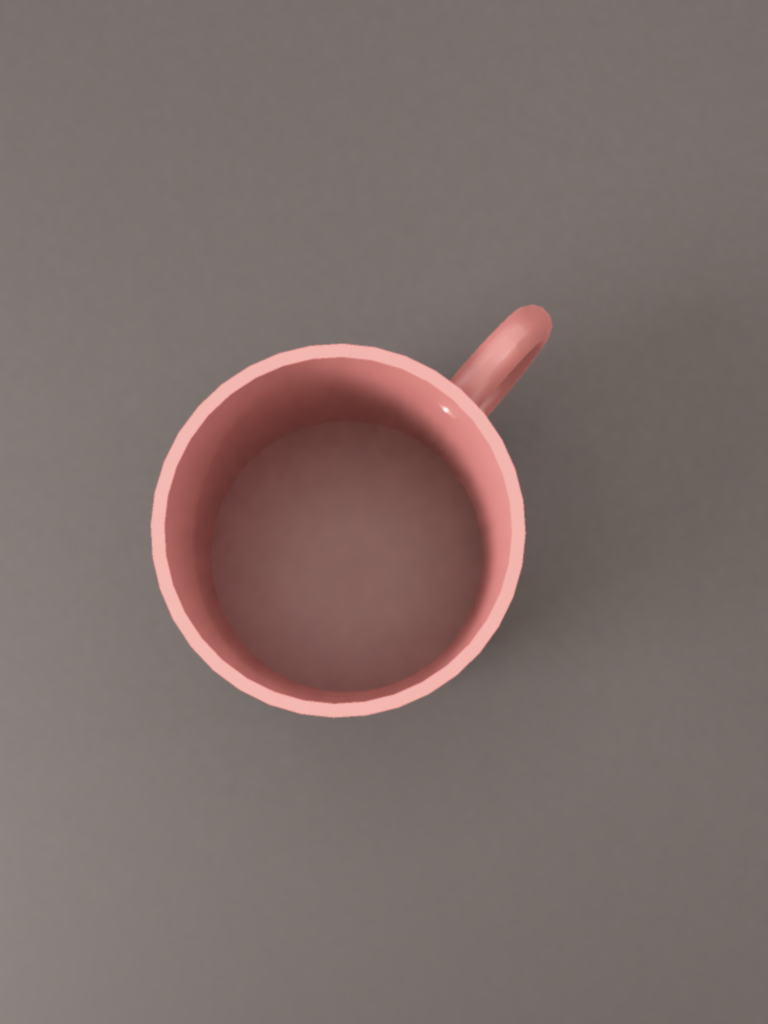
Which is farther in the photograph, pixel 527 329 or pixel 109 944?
pixel 109 944

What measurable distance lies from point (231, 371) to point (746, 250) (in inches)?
6.20

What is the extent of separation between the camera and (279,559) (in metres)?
0.50

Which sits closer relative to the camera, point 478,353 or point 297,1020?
point 478,353

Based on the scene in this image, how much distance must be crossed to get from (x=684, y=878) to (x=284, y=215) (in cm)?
22.7

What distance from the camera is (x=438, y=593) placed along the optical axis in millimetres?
502

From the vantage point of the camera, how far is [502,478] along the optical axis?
0.40 meters

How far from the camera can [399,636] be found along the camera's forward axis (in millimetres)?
501

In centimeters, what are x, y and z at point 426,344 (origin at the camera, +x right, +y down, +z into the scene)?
(1.3, -5.0, 51.2)

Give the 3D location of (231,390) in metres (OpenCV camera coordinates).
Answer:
(-0.035, -0.028, 0.396)

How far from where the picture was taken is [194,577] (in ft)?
1.47

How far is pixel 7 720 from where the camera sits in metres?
0.50

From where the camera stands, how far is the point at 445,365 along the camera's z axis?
0.51 meters

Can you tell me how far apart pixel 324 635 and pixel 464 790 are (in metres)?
0.06

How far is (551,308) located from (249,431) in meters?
0.11

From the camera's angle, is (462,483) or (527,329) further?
(462,483)

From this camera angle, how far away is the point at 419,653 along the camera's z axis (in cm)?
50.0
